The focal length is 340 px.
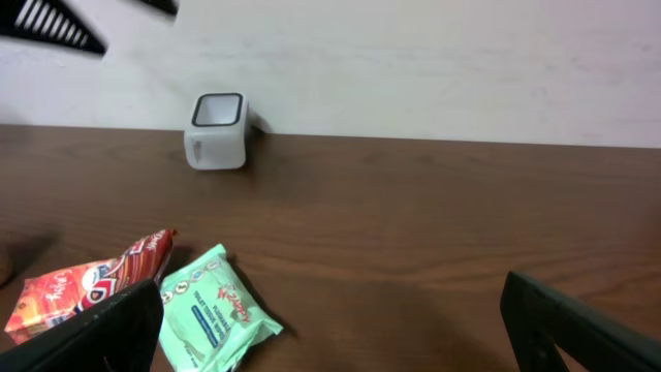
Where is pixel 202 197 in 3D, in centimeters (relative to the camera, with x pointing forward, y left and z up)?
(44.8, 16.7, -1.8)

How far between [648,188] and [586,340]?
1.799 feet

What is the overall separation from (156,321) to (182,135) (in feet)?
1.970

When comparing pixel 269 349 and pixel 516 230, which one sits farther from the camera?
pixel 516 230

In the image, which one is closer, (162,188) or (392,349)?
(392,349)

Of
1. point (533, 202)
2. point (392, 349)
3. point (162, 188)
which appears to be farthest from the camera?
point (162, 188)

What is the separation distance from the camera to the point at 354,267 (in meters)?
0.337

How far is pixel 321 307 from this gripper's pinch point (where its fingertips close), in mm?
214

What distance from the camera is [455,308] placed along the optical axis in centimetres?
29.2

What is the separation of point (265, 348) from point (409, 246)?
0.180m

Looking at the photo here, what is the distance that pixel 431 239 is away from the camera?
14.63 inches

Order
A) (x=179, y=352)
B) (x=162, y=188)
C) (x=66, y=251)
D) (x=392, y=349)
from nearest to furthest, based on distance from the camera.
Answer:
(x=179, y=352), (x=392, y=349), (x=66, y=251), (x=162, y=188)

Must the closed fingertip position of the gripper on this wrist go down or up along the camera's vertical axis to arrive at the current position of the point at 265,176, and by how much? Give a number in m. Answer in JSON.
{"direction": "up", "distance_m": 0.047}

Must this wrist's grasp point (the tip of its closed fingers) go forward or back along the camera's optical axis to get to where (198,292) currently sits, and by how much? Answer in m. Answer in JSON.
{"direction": "forward", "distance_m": 0.181}

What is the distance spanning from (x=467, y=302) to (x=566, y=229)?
0.179 m

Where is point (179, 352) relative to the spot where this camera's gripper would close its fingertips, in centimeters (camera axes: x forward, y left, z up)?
(14.4, 10.6, -8.6)

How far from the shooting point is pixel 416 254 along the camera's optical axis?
0.351m

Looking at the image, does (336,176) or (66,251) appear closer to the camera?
(66,251)

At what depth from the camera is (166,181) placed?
1.600 ft

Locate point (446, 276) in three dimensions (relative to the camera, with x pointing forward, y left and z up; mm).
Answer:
(325, -116, -89)

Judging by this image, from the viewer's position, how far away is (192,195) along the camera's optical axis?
454 millimetres

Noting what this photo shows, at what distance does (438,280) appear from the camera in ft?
1.048

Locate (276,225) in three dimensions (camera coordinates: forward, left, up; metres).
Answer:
(0.396, 0.060, -0.049)

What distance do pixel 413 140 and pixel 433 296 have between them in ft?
1.173

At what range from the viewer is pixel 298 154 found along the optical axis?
55.7cm

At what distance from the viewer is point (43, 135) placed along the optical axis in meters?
0.642
